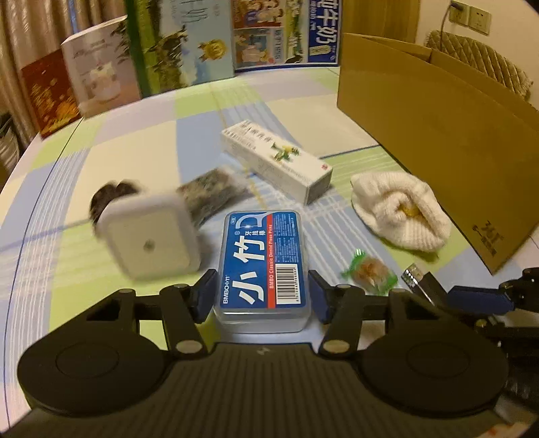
For a grab at the centre of this view, which way would the grab be too far relative to the white knitted cloth near (400, 215), left or right? -> left
If this photo were flipped horizontally, which side would the white square night light be on, left or right? -> right
Would cropping away the left half of the photo leave the white knitted cloth near (400, 215) in it? -> yes
With image x growing to the right, if the target is the green-wrapped candy near (369, 271) and the gripper is at the white square night light, is the error (target x minus gripper x) positive or negative? -> positive
